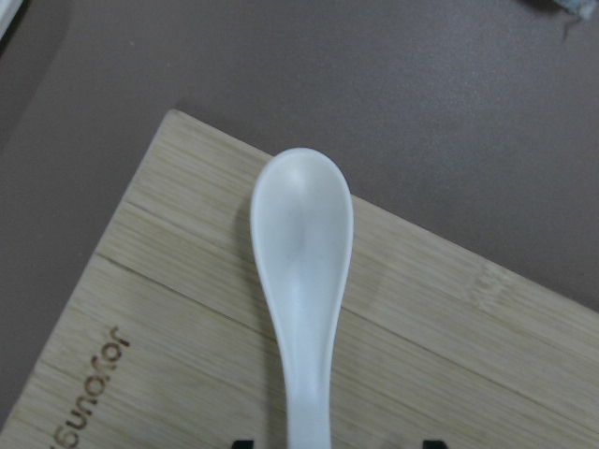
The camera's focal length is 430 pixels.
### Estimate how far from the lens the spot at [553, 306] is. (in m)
Its depth is about 0.167 m.

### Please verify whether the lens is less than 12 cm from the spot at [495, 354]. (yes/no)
No

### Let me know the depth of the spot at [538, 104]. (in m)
Around 0.189 m.

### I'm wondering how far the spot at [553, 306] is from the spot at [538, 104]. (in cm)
Around 8.7 cm, point to point.

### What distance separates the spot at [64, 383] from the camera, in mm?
I'd estimate 160 mm.

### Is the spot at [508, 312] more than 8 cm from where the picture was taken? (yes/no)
Yes

